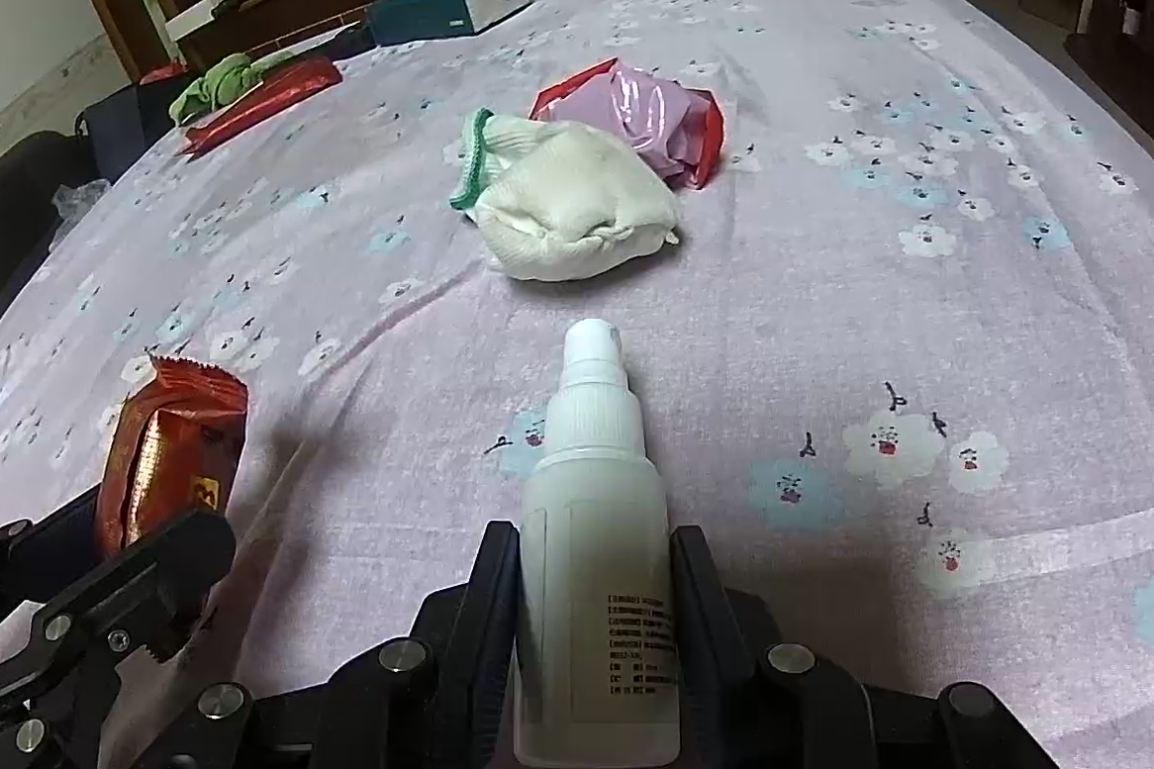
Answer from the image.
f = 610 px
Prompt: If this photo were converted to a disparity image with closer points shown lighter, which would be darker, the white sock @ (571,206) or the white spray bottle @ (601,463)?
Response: the white sock

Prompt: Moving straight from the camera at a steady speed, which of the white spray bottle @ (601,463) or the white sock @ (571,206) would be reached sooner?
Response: the white spray bottle

